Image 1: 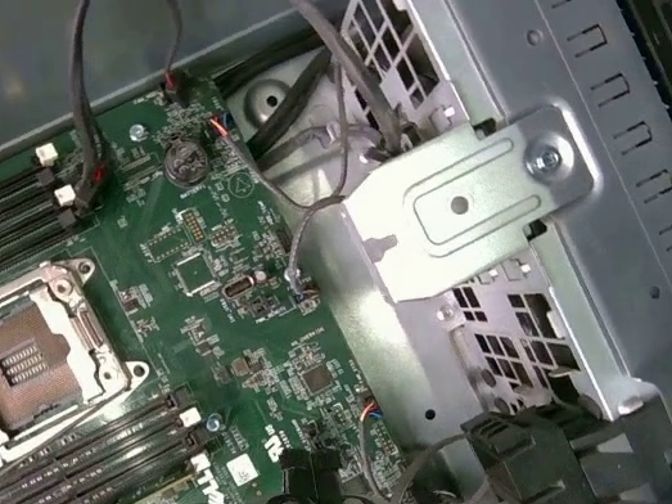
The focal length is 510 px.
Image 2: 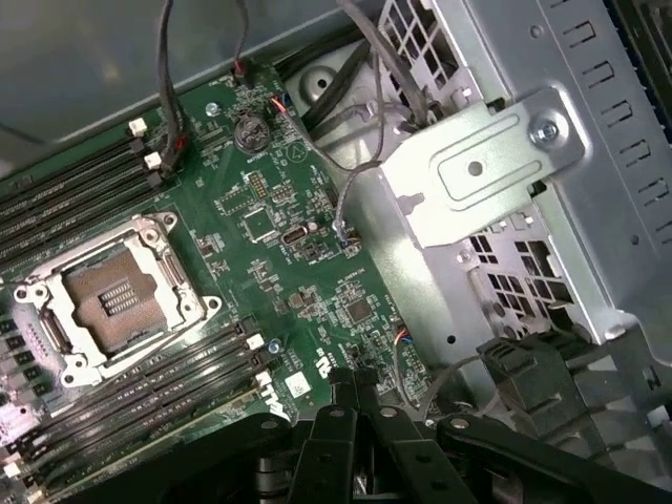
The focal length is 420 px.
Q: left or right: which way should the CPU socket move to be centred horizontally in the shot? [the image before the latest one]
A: Right
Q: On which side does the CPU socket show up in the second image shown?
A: Left
